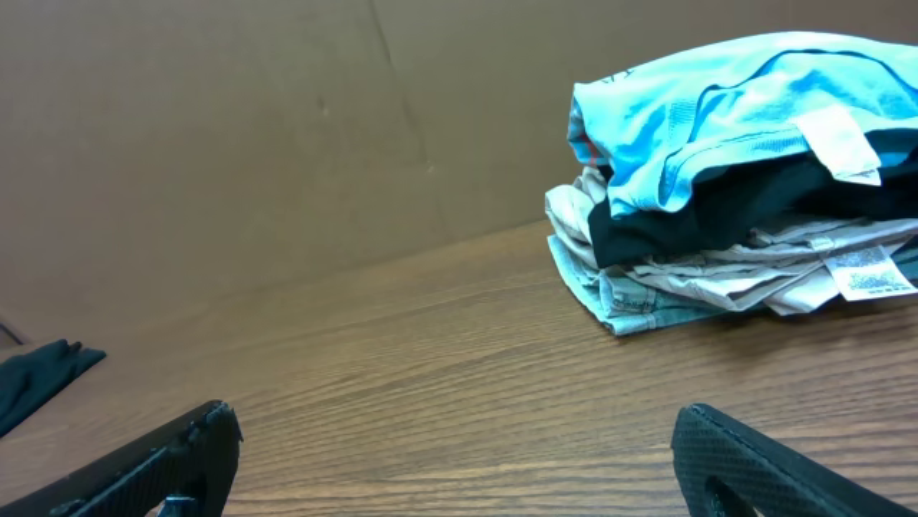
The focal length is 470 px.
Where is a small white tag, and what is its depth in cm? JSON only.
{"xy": [829, 128], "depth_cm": 28.2}
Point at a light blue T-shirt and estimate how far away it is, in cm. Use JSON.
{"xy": [690, 115], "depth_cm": 31.6}
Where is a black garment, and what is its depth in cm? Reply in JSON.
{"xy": [39, 372], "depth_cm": 66.2}
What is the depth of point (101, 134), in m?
0.609
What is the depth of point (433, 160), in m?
0.590
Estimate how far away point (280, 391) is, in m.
0.459
